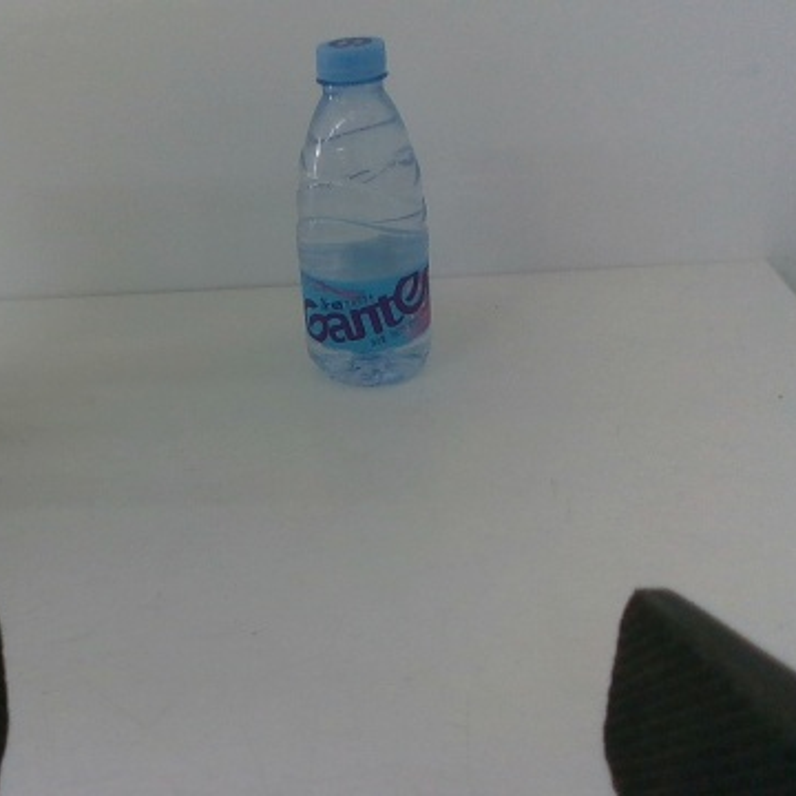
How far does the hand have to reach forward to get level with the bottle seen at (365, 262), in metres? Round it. 0.37
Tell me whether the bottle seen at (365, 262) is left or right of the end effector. right
